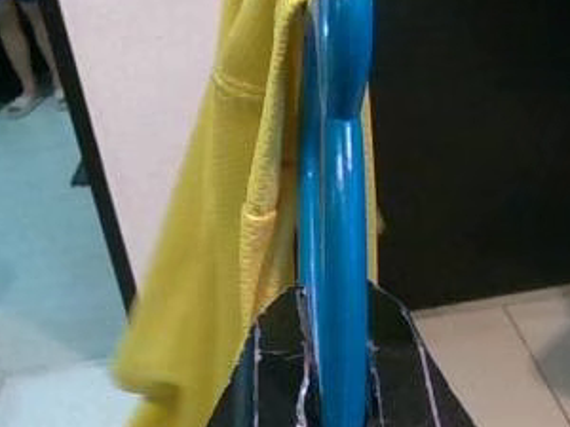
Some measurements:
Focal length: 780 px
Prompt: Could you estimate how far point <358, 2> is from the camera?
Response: 8.0 cm

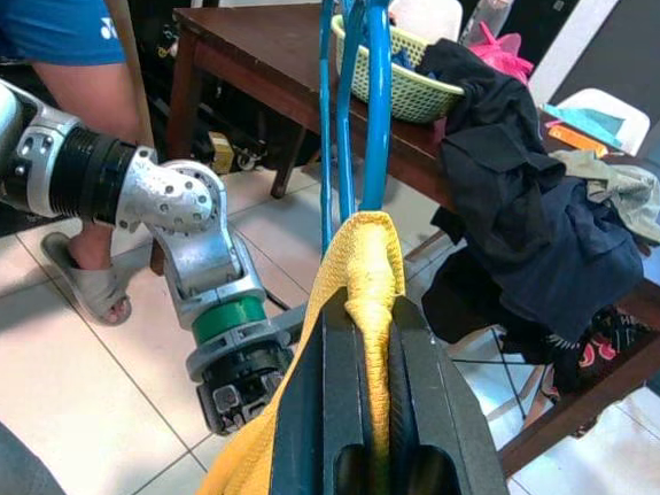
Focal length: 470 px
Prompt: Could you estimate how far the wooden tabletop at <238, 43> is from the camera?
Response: 76.7 cm

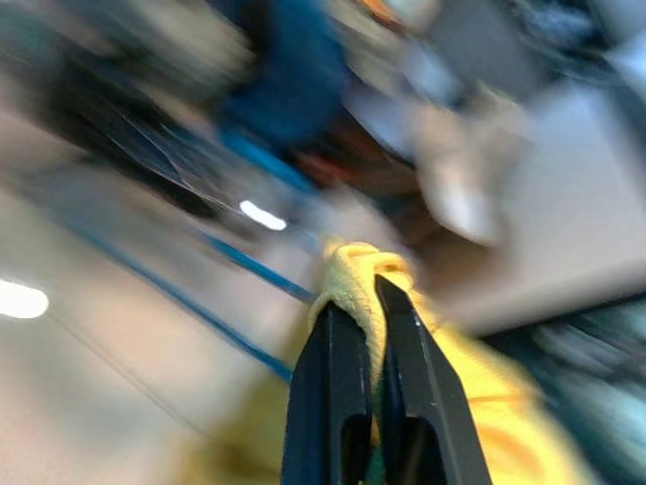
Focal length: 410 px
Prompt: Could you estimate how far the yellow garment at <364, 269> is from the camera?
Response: 8.9 cm

